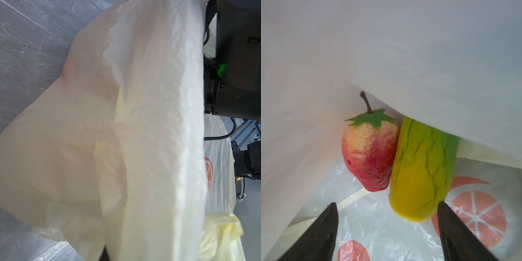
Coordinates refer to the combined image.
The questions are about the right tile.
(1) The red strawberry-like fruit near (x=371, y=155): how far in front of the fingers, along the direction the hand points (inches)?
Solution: 1.5 in
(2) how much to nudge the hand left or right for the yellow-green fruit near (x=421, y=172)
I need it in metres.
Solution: right 0.026 m
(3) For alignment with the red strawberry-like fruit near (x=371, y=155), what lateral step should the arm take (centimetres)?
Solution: left 1.2 cm
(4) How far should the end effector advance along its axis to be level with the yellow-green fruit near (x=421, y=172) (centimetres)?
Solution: 2.2 cm
